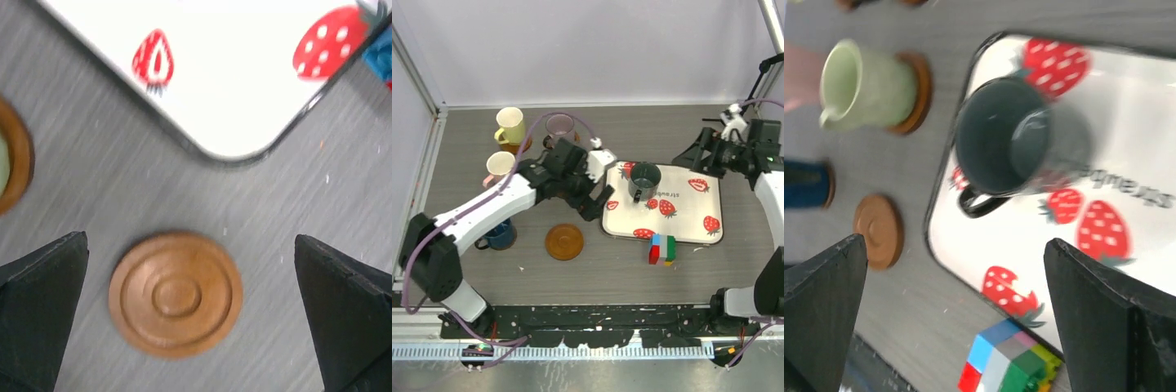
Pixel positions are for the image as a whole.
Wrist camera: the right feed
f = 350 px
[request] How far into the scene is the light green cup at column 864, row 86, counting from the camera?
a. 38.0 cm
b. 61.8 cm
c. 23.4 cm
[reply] a. 38.0 cm
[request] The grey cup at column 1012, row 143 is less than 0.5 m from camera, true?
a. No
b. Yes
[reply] b. Yes
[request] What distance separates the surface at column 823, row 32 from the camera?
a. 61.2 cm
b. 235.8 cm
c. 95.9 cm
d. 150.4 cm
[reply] a. 61.2 cm
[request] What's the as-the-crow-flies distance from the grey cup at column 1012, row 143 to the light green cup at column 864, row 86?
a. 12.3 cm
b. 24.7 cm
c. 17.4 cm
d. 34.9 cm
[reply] c. 17.4 cm
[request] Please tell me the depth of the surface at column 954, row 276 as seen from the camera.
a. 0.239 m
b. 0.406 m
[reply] b. 0.406 m
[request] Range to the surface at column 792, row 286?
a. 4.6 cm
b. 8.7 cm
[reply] b. 8.7 cm
